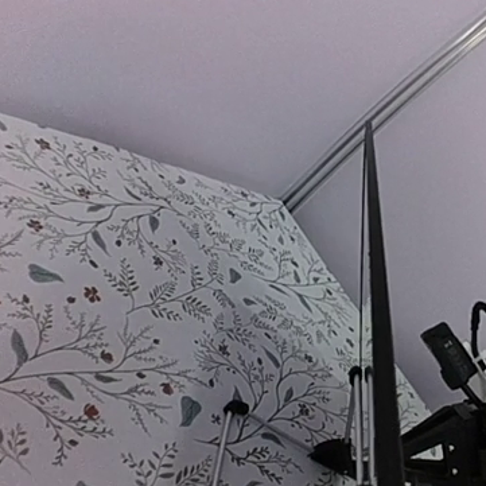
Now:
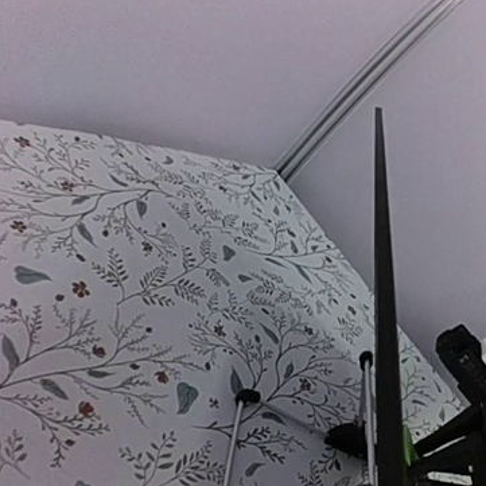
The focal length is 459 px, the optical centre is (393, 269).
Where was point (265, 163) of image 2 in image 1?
[272, 193]
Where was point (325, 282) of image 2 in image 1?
[325, 313]
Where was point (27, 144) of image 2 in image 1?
[47, 147]
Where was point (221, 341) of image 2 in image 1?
[225, 360]
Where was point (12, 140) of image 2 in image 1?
[33, 141]
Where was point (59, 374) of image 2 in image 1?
[67, 375]
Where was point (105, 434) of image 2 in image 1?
[109, 438]
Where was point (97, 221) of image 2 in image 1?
[111, 230]
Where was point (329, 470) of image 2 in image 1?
out of view
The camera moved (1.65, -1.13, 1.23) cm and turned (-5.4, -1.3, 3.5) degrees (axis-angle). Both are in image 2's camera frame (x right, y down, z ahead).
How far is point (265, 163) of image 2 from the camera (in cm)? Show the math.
In image 1: (272, 193)
Lens distortion: too large to triangulate
Depth by eye ≈ 82.2 cm
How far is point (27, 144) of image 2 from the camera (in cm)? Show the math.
In image 1: (47, 147)
Lens distortion: too large to triangulate
Depth by eye ≈ 35.5 cm
